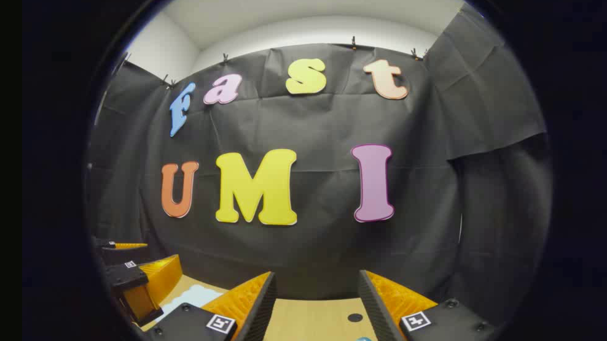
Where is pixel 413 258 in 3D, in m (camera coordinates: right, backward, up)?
(0.451, -0.662, -0.392)

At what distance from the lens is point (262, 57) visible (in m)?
0.95

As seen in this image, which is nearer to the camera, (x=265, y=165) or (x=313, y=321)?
(x=313, y=321)

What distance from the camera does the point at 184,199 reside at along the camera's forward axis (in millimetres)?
865

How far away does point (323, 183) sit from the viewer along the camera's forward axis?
2.506 feet

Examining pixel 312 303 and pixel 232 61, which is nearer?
pixel 312 303

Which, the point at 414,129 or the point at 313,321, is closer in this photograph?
the point at 313,321

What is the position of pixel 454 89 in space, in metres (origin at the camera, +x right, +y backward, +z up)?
(0.723, -0.718, 0.501)

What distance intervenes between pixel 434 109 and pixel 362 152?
1.582ft

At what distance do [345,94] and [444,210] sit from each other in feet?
2.33

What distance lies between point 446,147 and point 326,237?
704 millimetres

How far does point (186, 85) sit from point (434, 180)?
4.879 feet

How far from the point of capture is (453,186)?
0.71m

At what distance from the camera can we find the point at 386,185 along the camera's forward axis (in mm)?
735

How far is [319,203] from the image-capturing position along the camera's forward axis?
751 millimetres

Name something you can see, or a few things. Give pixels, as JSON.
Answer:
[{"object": "suitcase", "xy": [189, 297]}]

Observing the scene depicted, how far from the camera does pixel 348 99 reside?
32.64 inches

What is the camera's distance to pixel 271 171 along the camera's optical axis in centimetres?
80.2
